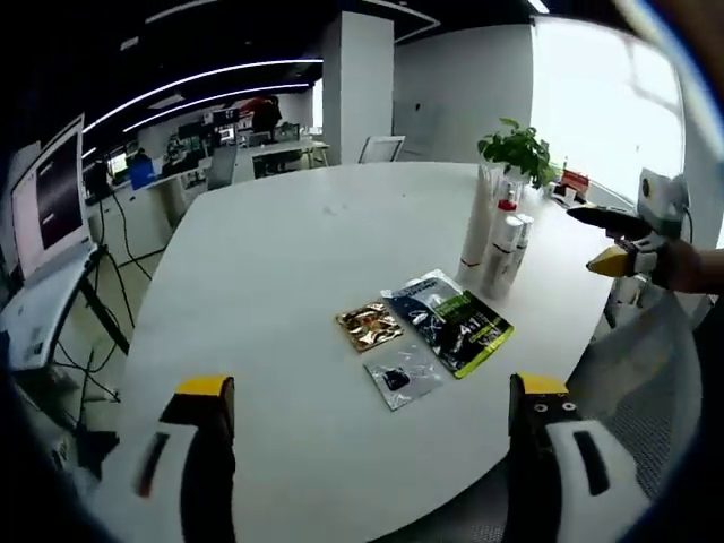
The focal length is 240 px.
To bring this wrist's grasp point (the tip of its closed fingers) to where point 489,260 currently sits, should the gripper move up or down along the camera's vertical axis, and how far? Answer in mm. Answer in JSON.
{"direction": "up", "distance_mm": 64}

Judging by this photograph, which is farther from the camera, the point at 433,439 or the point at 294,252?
the point at 294,252

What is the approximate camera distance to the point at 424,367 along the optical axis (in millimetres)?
239

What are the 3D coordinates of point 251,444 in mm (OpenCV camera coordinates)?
(-107, 161, 158)

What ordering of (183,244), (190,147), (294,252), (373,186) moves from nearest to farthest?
1. (294,252)
2. (183,244)
3. (373,186)
4. (190,147)

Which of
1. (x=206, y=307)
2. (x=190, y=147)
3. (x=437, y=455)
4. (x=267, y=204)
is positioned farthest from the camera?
(x=190, y=147)

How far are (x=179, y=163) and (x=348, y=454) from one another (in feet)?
8.919

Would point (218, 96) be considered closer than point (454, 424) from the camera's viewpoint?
No

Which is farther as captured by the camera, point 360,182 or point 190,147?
point 190,147

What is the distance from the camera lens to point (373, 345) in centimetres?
26.4

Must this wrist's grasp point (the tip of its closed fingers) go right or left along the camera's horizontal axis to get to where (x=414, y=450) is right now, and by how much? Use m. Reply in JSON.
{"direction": "right", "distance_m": 0.045}

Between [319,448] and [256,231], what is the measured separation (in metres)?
0.472

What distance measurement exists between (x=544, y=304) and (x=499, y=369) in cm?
17.2

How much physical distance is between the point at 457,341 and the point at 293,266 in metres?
0.281

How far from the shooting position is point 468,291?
1.093ft

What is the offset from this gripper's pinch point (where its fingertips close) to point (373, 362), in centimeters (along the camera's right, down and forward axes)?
(1.1, 5.0, 12.2)

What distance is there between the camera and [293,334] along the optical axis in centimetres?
27.6

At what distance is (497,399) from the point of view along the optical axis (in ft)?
0.645

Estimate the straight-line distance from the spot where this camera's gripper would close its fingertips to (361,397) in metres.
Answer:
0.114

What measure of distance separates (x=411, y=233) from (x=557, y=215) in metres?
0.716

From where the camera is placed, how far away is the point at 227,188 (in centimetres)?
87.2

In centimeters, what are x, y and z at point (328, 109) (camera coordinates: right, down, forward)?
(-48.9, -207.8, 254.8)

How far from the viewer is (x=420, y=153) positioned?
3.176 metres

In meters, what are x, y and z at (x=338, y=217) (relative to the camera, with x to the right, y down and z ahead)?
(-0.066, -0.125, 0.558)

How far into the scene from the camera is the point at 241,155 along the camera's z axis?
79.55 inches

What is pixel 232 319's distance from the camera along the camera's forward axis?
0.945 feet

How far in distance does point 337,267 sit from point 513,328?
0.285 metres
